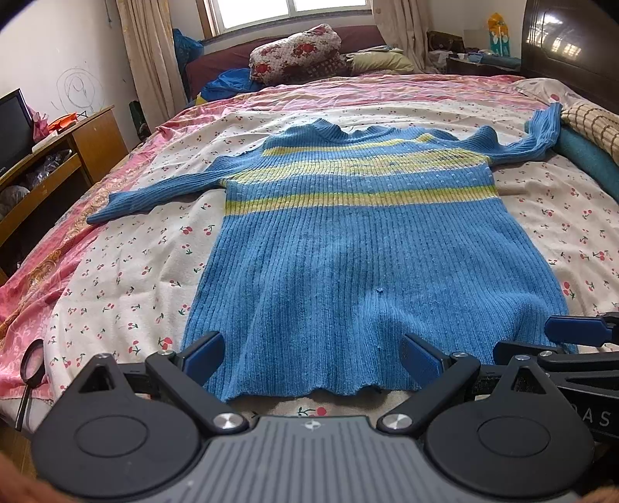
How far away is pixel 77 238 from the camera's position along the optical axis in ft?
1.33

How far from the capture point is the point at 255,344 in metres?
0.19

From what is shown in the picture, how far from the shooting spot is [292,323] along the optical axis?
0.21 metres

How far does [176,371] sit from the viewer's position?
8.0 centimetres

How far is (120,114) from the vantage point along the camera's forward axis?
1738 millimetres

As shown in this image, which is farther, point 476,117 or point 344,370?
point 476,117

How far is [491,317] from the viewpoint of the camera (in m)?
0.17

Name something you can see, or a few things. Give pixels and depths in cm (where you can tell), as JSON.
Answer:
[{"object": "round black-rimmed lens", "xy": [33, 364]}, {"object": "blue ribbed sweater", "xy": [348, 248], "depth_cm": 25.4}, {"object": "wooden desk", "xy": [77, 155], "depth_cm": 92.3}, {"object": "cherry-print bedsheet", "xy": [128, 271], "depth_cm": 30.1}]

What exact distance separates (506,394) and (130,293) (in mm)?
335

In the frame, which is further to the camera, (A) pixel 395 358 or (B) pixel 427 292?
(B) pixel 427 292

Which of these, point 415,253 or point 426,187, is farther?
point 426,187

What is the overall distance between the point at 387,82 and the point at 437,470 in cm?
115.8

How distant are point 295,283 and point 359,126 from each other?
44.0cm

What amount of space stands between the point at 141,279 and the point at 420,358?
29.8 centimetres

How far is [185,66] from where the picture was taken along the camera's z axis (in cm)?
178.4

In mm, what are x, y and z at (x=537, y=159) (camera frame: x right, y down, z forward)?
(361, -176, 332)

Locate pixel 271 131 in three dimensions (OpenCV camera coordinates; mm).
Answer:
(-87, -294, 565)

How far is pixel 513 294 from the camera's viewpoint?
7.32 inches
